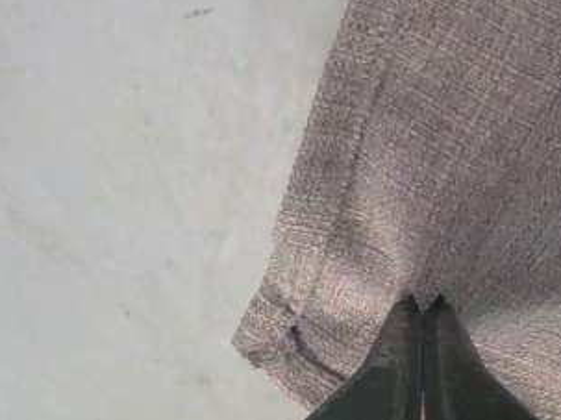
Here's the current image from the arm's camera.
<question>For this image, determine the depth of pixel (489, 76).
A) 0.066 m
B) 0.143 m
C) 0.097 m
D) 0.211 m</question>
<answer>B)</answer>
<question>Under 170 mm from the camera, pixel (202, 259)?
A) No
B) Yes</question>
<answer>A)</answer>
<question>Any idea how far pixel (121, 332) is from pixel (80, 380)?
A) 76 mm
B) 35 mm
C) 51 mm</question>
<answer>B)</answer>
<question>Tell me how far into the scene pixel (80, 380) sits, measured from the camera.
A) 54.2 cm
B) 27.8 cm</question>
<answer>B)</answer>
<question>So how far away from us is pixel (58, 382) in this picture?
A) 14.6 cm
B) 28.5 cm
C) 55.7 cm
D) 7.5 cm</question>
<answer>B)</answer>
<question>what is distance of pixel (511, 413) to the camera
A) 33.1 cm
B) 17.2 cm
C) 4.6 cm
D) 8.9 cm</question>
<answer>D)</answer>
